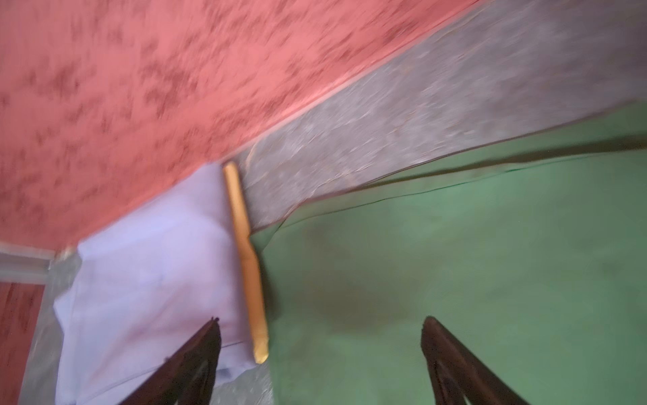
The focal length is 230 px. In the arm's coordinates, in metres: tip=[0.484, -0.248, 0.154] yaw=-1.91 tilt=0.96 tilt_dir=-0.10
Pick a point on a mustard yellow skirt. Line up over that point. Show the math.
Mustard yellow skirt: at (245, 245)
Where the gripper would land: (368, 326)
Gap right in the image ≈ -0.131 m
Gap up in the image ≈ 0.079 m
Image right, in the arm's axes = (cos(yaw), sin(yaw)) = (cos(-1.91), sin(-1.91)) = (-0.333, -0.943)
Image up, in the arm's axes = (-sin(yaw), cos(yaw)) = (0.943, -0.333)
Move = gap right × image right + gap up × image up = -0.131 × (-0.333, -0.943) + 0.079 × (0.943, -0.333) = (0.118, 0.097) m
Target = tip + move = (0.484, -0.248) + (0.118, 0.097) = (0.602, -0.151) m
Distance to move = √(0.118² + 0.097²) = 0.153 m
Lined up before the move (within 0.02 m)? 0.153 ≥ 0.02, so no
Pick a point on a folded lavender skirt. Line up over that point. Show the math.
Folded lavender skirt: at (150, 280)
Where the gripper would land: (368, 326)
Gap right in the image ≈ -0.219 m
Gap up in the image ≈ 0.043 m
Image right, in the arm's axes = (cos(yaw), sin(yaw)) = (cos(-1.91), sin(-1.91)) = (-0.333, -0.943)
Image up, in the arm's axes = (-sin(yaw), cos(yaw)) = (0.943, -0.333)
Move = gap right × image right + gap up × image up = -0.219 × (-0.333, -0.943) + 0.043 × (0.943, -0.333) = (0.113, 0.192) m
Target = tip + move = (0.484, -0.248) + (0.113, 0.192) = (0.597, -0.056) m
Distance to move = √(0.113² + 0.192²) = 0.223 m
Lined up before the move (within 0.02 m)? 0.223 ≥ 0.02, so no
